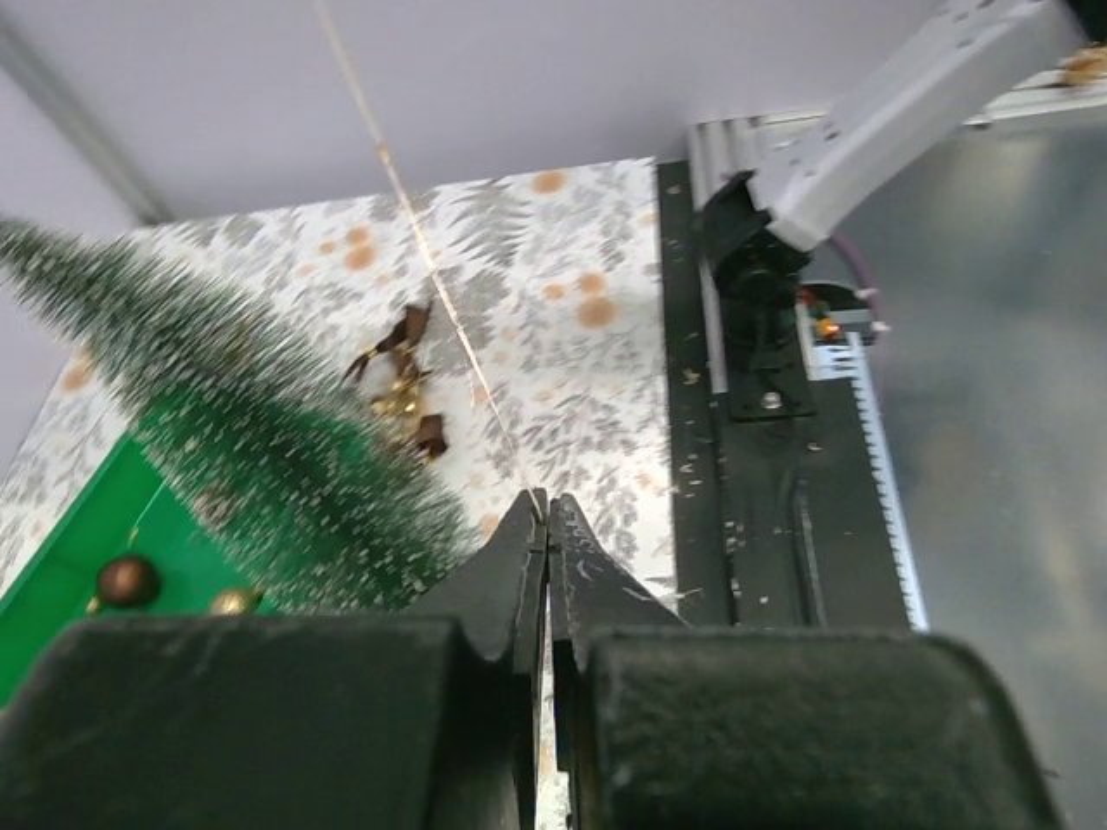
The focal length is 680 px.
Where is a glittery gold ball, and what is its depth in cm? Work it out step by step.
Pixel: (239, 597)
Edges: (211, 601), (258, 601)
Size in pixels = 258 - 211 = 47 px
Actual size ≈ 3.6 cm
Depth = focal length * actual size / size in pixels = 680 * 3.6 / 47 = 52.1 cm
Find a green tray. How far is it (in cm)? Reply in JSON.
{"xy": [125, 500], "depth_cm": 63.0}
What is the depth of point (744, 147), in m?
0.76
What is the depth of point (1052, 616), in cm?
45.4
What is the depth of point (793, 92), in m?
0.76
